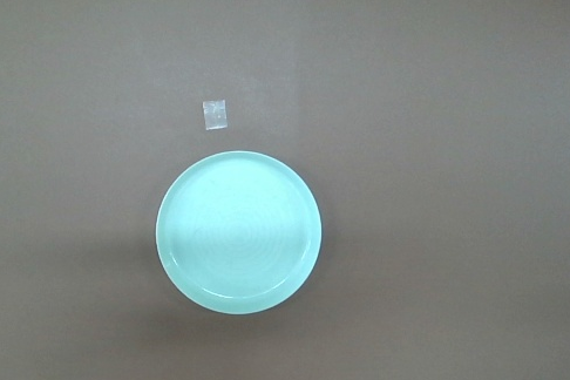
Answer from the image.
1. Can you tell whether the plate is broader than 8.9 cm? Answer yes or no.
yes
